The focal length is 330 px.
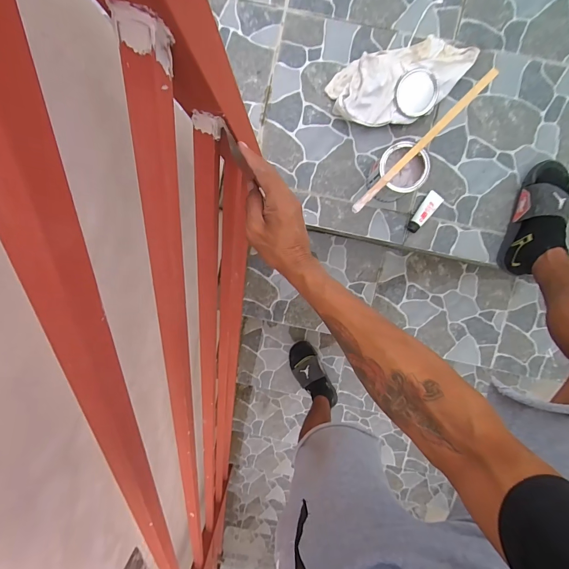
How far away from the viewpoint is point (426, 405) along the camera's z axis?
302 millimetres

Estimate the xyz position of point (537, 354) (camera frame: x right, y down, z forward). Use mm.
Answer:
(757, 209, 977)

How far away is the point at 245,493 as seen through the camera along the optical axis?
1800 mm

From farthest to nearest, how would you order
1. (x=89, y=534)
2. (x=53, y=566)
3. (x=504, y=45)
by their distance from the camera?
(x=504, y=45), (x=89, y=534), (x=53, y=566)

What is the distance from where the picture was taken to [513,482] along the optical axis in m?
0.23

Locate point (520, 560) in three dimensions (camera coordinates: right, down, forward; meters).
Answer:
(0.148, 0.173, 0.205)

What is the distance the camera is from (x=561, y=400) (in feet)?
1.37

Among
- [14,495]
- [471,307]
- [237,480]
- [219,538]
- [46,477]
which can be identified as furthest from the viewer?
[219,538]

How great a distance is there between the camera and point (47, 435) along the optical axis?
33.2 centimetres

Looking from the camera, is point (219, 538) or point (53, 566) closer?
point (53, 566)

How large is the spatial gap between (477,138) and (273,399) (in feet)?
3.81

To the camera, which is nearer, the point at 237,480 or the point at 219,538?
the point at 237,480

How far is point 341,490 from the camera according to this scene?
20.77 inches

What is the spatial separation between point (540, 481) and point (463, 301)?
810 mm

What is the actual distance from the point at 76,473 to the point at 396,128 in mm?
863

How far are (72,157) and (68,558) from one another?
1.606 ft

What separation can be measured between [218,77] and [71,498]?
0.51 m

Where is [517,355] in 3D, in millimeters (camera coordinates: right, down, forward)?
(694, 212, 972)

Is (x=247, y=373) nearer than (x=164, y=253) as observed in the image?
No

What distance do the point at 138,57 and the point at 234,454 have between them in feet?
5.43

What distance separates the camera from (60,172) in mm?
153

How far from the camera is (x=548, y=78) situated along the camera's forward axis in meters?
0.71

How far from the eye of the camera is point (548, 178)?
697mm
